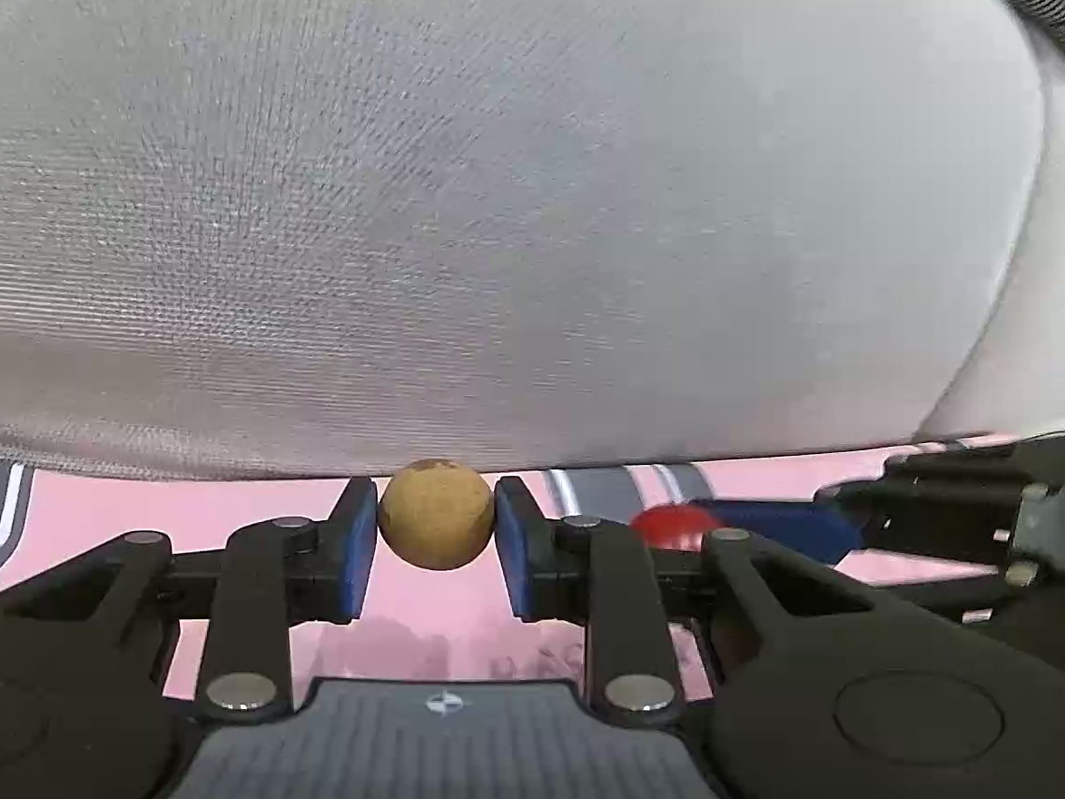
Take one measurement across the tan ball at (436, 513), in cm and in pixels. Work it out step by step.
Actual size: about 2.3 cm
Opposite edges: (436, 460), (436, 570)
Apparent size = 570 - 460 = 110 px
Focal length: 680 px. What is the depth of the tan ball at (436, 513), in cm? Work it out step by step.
Depth = focal length * actual size / apparent size = 680 * 2.3 / 110 = 14.2 cm
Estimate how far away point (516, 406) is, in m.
0.236
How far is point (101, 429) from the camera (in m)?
0.202
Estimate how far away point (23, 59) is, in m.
0.138
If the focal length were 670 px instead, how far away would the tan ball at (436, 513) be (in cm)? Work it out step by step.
Depth = focal length * actual size / apparent size = 670 * 2.3 / 110 = 14.0 cm
